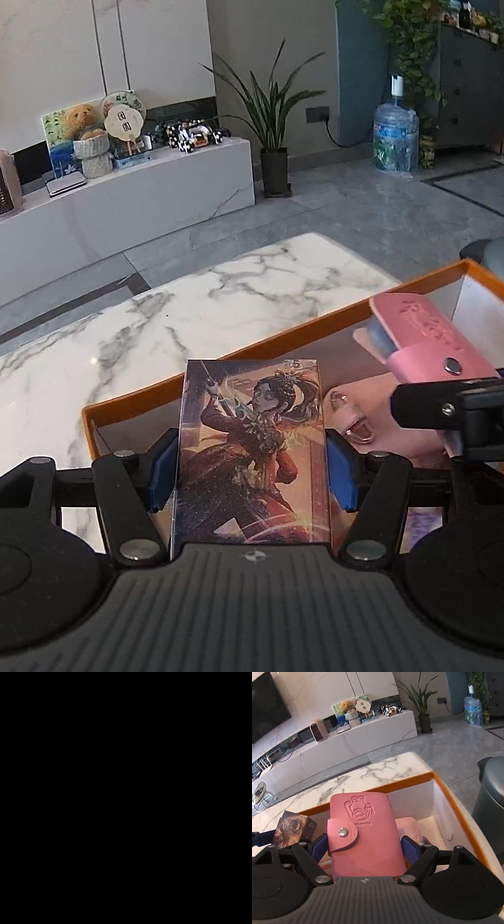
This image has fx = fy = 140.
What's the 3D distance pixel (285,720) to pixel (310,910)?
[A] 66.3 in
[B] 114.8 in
A
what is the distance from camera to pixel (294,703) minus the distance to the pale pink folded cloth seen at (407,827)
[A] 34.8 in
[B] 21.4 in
A
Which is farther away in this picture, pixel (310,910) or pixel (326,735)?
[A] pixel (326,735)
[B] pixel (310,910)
A
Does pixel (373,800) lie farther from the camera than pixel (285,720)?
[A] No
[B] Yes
A
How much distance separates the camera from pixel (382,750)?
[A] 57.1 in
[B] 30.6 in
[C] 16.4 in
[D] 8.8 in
A
